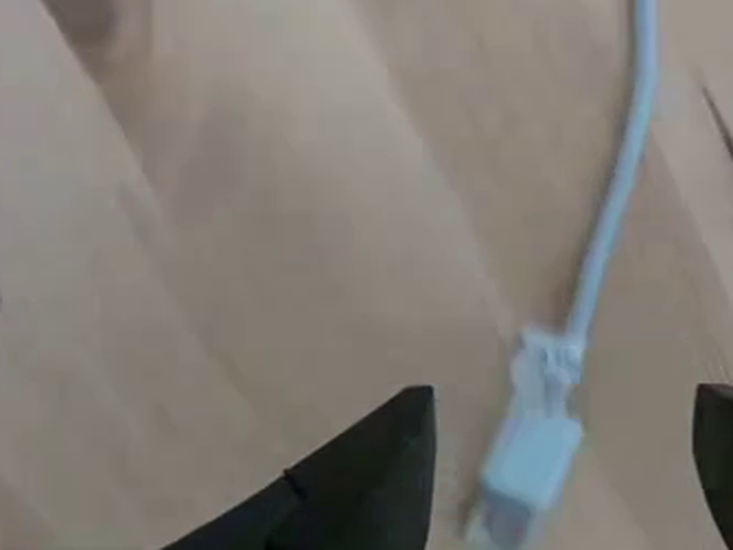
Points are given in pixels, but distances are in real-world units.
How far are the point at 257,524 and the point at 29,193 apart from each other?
0.247ft

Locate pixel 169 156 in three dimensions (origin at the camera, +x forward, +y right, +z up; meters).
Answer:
(0.121, -0.030, 0.019)

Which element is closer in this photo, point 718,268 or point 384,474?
point 384,474

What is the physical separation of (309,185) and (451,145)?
2.6 centimetres

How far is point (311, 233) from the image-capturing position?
0.406ft

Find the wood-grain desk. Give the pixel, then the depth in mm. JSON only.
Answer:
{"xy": [121, 222], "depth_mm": 120}

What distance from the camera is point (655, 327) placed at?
132 millimetres

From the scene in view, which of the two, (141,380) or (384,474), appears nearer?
(384,474)

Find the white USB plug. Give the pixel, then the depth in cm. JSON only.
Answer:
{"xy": [519, 467], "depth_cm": 12.9}

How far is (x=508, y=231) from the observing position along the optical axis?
5.04 inches

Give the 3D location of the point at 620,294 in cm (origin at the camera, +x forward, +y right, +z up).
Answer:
(13.1, 4.9, -0.4)

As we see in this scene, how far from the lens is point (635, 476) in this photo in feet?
0.435

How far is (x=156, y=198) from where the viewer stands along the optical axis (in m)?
0.120

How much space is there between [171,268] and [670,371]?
0.094m

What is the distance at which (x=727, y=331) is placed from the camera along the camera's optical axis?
0.135 meters

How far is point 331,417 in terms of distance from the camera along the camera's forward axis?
125 millimetres

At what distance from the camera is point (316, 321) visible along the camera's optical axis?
124mm

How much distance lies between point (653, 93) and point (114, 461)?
11.5cm

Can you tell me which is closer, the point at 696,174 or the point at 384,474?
the point at 384,474
